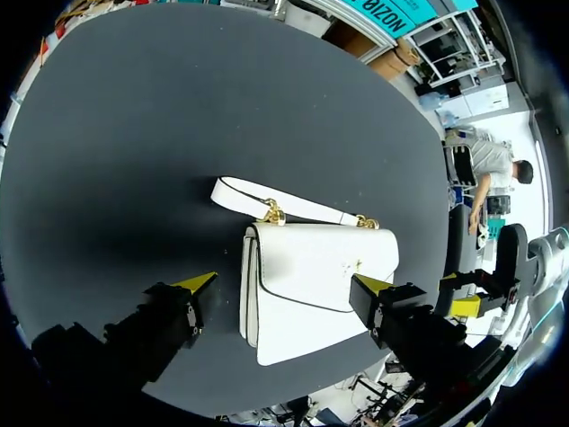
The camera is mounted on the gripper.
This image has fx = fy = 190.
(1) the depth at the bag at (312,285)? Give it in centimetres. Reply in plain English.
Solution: From the viewpoint of this photo, the bag at (312,285) is 16.3 centimetres away.
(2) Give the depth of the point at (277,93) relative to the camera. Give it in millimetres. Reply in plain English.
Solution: The distance from the camera to the point at (277,93) is 217 millimetres.
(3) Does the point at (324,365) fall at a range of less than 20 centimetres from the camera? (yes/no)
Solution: No.
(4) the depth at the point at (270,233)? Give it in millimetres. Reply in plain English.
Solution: The range from the camera to the point at (270,233) is 164 millimetres.
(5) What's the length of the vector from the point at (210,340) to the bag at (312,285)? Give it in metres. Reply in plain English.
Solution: The real-world distance between the point at (210,340) and the bag at (312,285) is approximately 0.137 metres.
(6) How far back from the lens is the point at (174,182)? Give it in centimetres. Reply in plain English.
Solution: Seen from the camera, the point at (174,182) lies at a depth of 16.6 centimetres.
